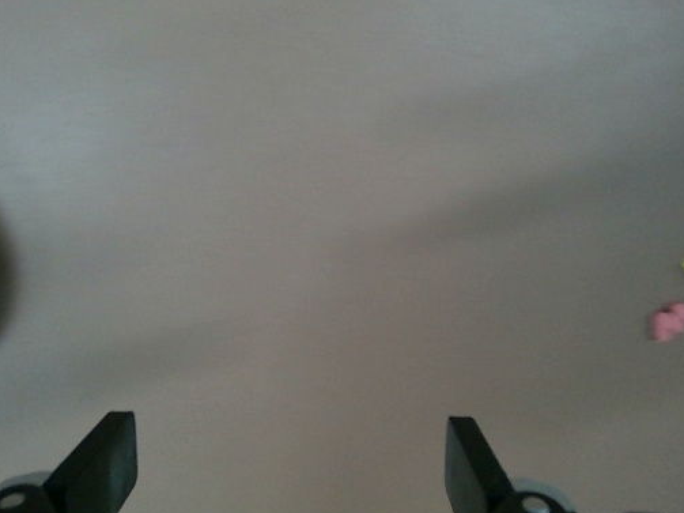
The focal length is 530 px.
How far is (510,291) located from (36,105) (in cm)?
37.8

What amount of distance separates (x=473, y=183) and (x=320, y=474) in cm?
27.3

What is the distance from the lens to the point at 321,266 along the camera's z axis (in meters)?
0.404

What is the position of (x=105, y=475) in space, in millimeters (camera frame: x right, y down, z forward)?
(-59, 55, 130)

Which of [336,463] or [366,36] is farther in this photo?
[336,463]

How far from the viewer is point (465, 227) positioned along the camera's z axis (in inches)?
16.07

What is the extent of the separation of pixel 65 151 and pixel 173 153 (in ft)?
0.247

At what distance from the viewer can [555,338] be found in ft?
1.445

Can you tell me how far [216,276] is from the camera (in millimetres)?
399

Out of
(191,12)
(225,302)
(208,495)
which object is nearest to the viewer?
(191,12)

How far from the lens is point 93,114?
0.359m

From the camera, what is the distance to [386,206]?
0.398 metres

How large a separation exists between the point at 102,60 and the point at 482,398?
391mm

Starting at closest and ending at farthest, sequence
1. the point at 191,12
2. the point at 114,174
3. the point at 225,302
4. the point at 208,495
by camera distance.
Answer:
1. the point at 191,12
2. the point at 114,174
3. the point at 225,302
4. the point at 208,495

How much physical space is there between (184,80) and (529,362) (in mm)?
349

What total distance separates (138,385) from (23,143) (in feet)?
0.657

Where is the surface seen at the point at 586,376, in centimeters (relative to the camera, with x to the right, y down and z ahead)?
(20.7, 10.1, 45.3)

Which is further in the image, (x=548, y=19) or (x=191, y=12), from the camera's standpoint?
(x=548, y=19)

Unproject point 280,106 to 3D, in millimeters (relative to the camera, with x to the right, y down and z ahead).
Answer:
(-44, -106, 371)

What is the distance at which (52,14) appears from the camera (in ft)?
1.117

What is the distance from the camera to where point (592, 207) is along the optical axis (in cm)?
41.4

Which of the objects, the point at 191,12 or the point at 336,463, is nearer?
the point at 191,12

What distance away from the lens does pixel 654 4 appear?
37.8 centimetres
